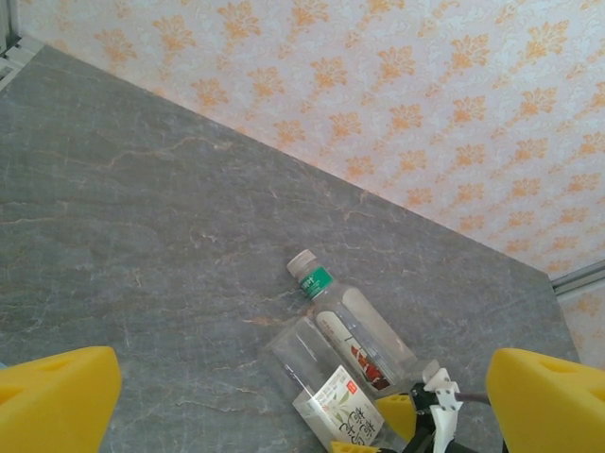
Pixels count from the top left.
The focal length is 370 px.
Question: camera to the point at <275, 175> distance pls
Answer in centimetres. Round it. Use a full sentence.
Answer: Looking through the camera, the point at <275, 175> is about 61 centimetres away.

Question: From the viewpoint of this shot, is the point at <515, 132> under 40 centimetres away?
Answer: No.

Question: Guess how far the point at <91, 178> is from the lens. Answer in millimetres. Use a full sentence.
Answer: In this image, the depth of the point at <91, 178> is roughly 450 millimetres.

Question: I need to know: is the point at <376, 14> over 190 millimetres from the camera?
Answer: Yes.

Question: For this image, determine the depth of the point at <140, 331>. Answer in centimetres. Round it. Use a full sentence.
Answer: In this image, the depth of the point at <140, 331> is roughly 39 centimetres.

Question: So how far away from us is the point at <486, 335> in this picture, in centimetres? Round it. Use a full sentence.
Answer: The camera is separated from the point at <486, 335> by 66 centimetres.

